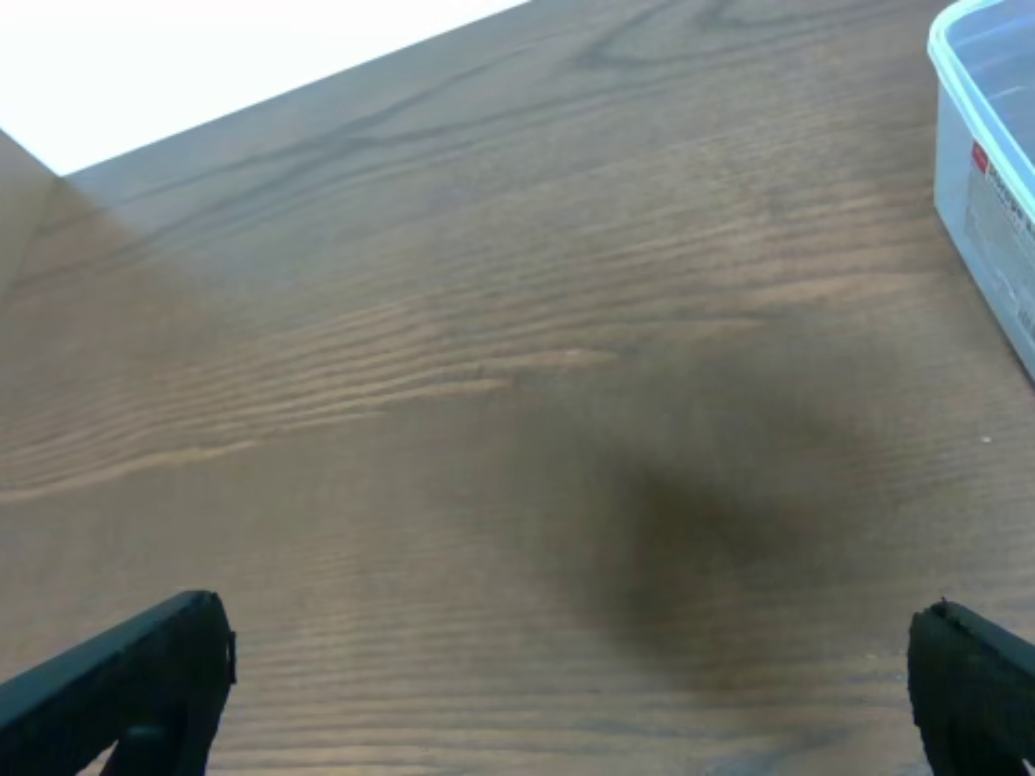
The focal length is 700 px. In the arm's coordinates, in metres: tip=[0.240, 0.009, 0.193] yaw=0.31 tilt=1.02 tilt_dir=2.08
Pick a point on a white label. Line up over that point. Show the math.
White label: at (1033, 281)
Where the gripper would land: (732, 742)
Offset right in the picture ≈ 0.129 m
Offset up in the picture ≈ 0.140 m
Picture right, in the arm's axes = (cos(yaw), sin(yaw)) = (cos(0.31), sin(0.31)) = (0.952, 0.305)
Picture up, in the arm's axes = (-sin(yaw), cos(yaw)) = (-0.305, 0.952)
Move = offset right · picture right + offset up · picture up = 0.129 · (0.952, 0.305) + 0.140 · (-0.305, 0.952) = (0.080, 0.173) m
Goal = tip + move = (0.240, 0.009) + (0.080, 0.173) = (0.320, 0.182) m
Length of the move = √(0.080² + 0.173²) = 0.191 m
Lined up already (within 0.02 m)? 0.191 ≥ 0.02, so no
